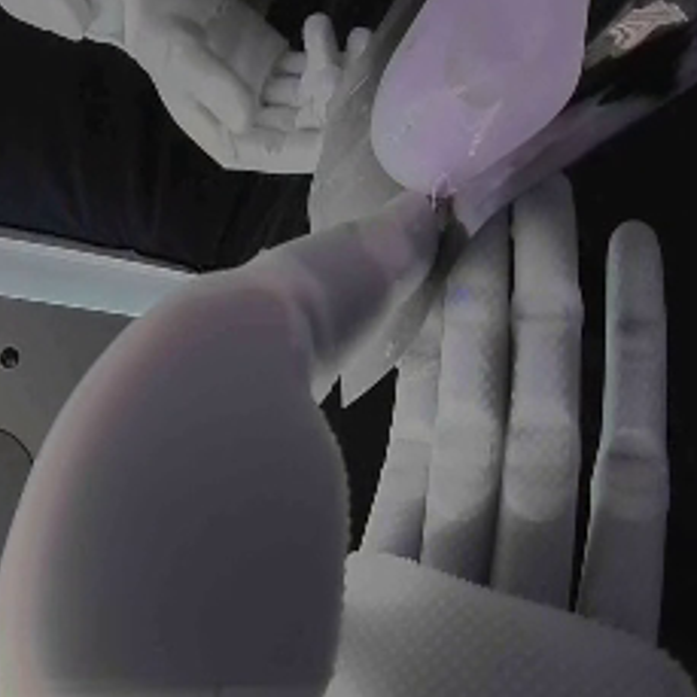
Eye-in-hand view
which is deeper pixel (168, 251) or pixel (47, 208)
I'd go with pixel (168, 251).
In terms of distance to the camera, which is greater: pixel (65, 366) or pixel (25, 451)?
Pixel (65, 366), I'd say.
How far are pixel (7, 509) and pixel (168, 251) from each other? Answer in cm. Round it.
Around 95 cm, point to point.
How far does the camera sit from pixel (7, 354)? Answer in cm. Round it.
I'd estimate 111 cm.
So how far away from us is pixel (68, 150) in this picture? Answer in cm. Round it.
About 106 cm from the camera.
What's the camera's distance to pixel (7, 509)? Answer in cm. Round it.
About 97 cm from the camera.
What distance separates pixel (68, 150) from pixel (25, 451)? Answer in cm. Round it.
About 77 cm.
What's the as-the-crow-flies distance from pixel (7, 354) to pixel (65, 366)? Answer in cm. Round it.
Best guess: 21 cm.
